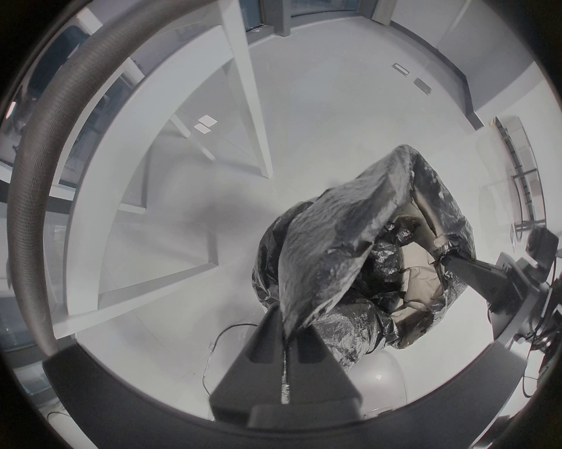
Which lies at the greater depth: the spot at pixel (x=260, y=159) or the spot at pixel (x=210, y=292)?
spot at pixel (x=210, y=292)
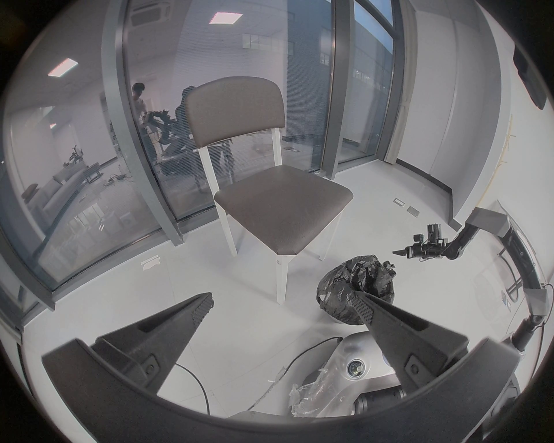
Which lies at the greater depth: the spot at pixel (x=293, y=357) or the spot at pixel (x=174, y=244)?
spot at pixel (x=174, y=244)
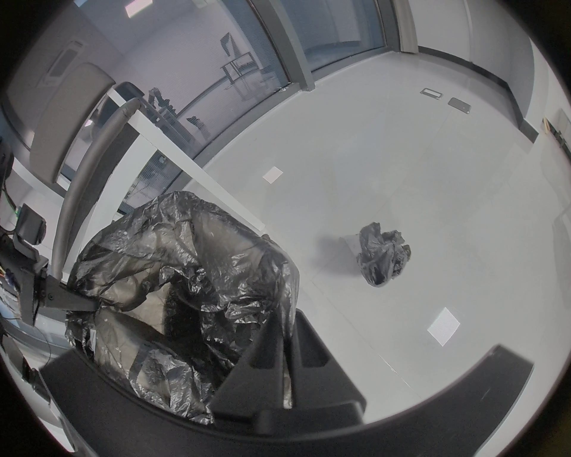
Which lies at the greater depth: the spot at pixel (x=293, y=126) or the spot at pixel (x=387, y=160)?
spot at pixel (x=293, y=126)
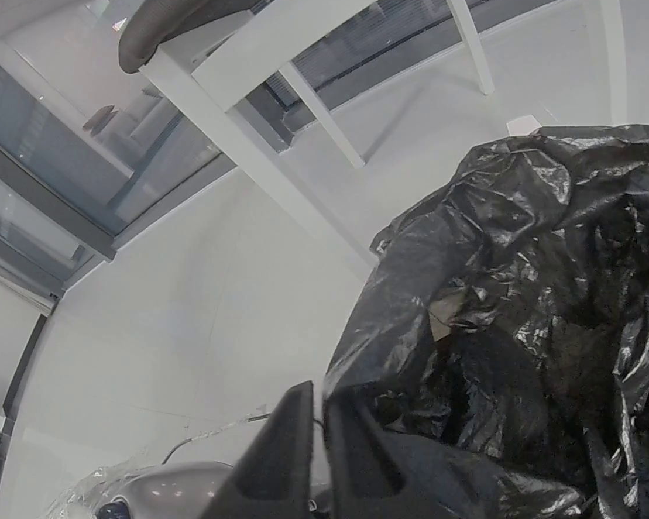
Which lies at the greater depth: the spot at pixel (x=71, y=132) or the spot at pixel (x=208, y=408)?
spot at pixel (x=71, y=132)
